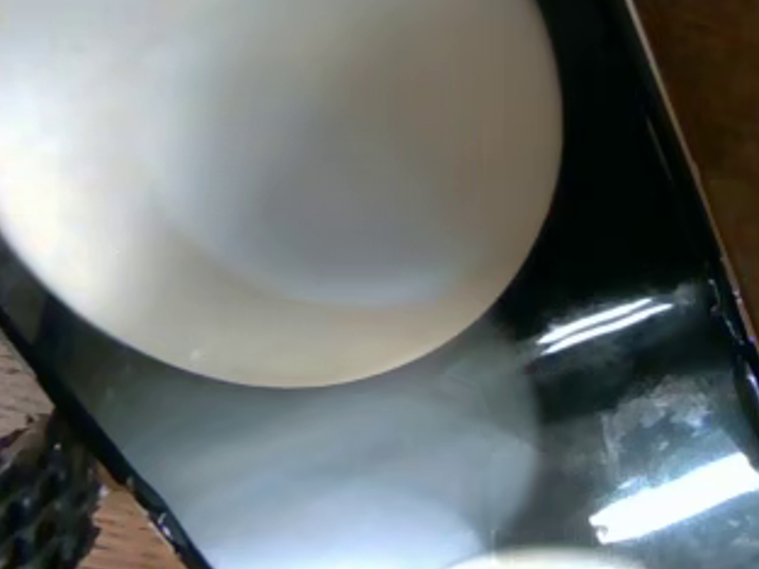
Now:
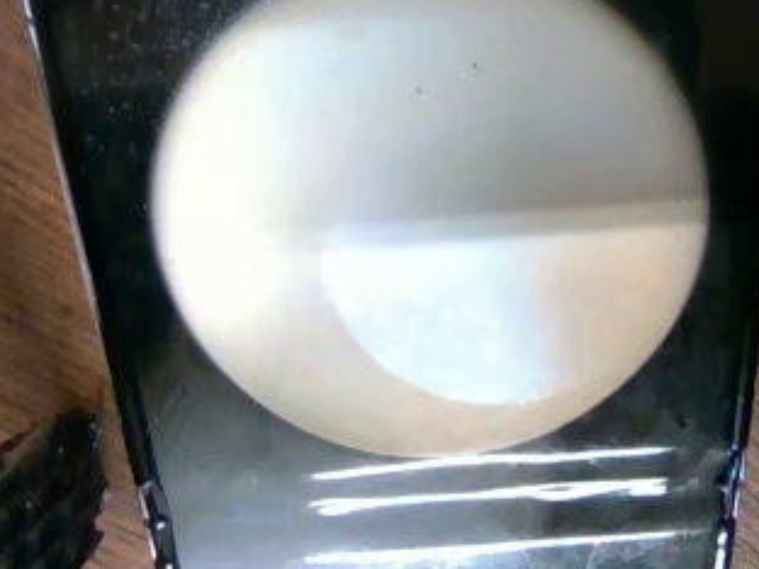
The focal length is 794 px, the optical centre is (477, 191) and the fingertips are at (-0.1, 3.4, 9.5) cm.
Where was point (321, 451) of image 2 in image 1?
[267, 399]
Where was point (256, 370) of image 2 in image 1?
[157, 334]
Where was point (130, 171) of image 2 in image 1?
out of view
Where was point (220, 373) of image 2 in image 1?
[127, 348]
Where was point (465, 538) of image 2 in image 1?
[461, 450]
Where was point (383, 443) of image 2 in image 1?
[322, 373]
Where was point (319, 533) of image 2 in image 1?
[311, 483]
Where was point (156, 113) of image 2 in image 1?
out of view
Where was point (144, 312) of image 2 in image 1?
[33, 315]
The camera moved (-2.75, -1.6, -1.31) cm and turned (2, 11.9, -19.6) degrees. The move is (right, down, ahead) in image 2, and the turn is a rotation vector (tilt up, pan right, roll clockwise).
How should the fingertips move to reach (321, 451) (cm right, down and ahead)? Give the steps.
Same point in image 1: (267, 399)
Lens distortion: small
Without the rotation = (267, 399) rotated by (-2, -11.9, 19.6) degrees = (7, 328)
Shift in x = 7 - 321 = -314 px
Pixels from centre = 7 - 477 = -470 px
Depth = (focal length * move right - pixels from centre * move ahead) / shift = (794 * (-2.75) - (-470) * (-1.31)) / (-314) = (-2183.5 - 615.7) / (-314) = -2799.2 / (-314) = 8.9 cm
Right of the camera = (x - centre x) * depth / focal length = (321 - 477) * 8.9 / 794 = -1.7 cm
Down from the camera = (y - centre y) * depth / focal length = (451 - 191) * 8.9 / 794 = 2.9 cm
Offset = (right, down, depth) - fingertips = (-1.7, 2.9, 8.9) - (-0.1, 3.4, 9.5) = (-1.6, -0.5, -0.6) cm
Between the fingers? yes
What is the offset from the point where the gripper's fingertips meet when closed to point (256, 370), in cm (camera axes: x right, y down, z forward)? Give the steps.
Same point in image 1: (157, 334)
Lens distortion: small
Without the rotation = (157, 334) rotated by (-2, -11.9, 19.6) degrees = (-95, 220)
Shift in x = -95 - 256 = -351 px
Pixels from centre = -95 - 477 = -572 px
Depth = (focal length * move right - pixels from centre * move ahead) / shift = (794 * (-2.75) - (-572) * (-1.31)) / (-351) = (-2183.5 - 749.32) / (-351) = -2932.82 / (-351) = 8.4 cm
Right of the camera = (x - centre x) * depth / focal length = (256 - 477) * 8.4 / 794 = -2.3 cm
Down from the camera = (y - centre y) * depth / focal length = (370 - 191) * 8.4 / 794 = 1.9 cm
Offset = (right, down, depth) - fingertips = (-2.3, 1.9, 8.4) - (-0.1, 3.4, 9.5) = (-2.2, -1.5, -1.1) cm
Between the fingers? no
